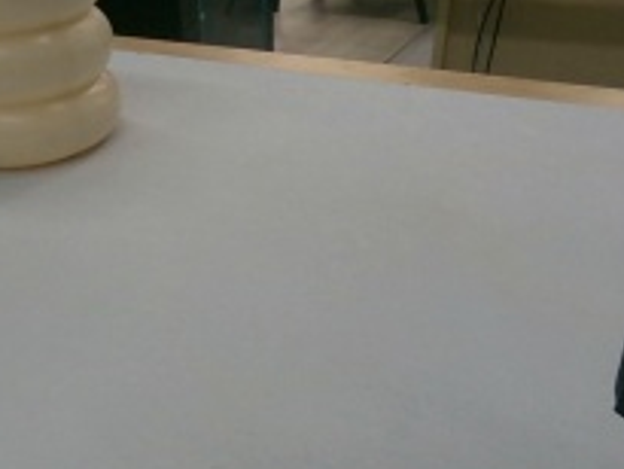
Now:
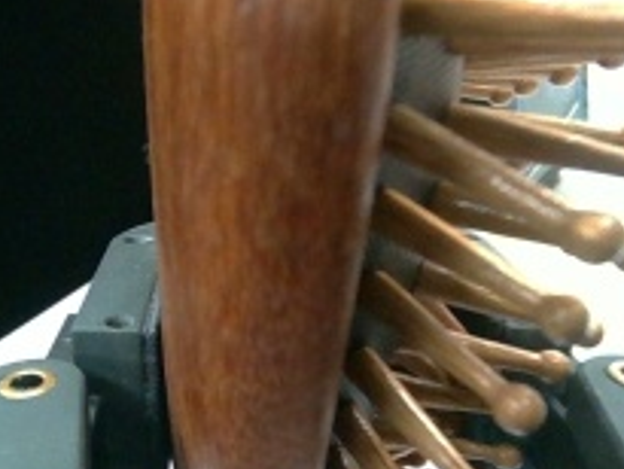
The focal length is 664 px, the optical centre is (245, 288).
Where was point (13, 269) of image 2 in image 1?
out of view
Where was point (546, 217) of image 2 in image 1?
out of view
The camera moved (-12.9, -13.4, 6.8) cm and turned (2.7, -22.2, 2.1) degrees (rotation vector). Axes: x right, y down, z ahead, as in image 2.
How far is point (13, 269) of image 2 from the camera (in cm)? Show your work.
Match in image 1: out of view, so can't triangulate
Depth ≈ 124.6 cm
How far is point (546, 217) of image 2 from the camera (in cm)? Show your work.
Match in image 1: out of view, so can't triangulate
Depth ≈ 5.9 cm
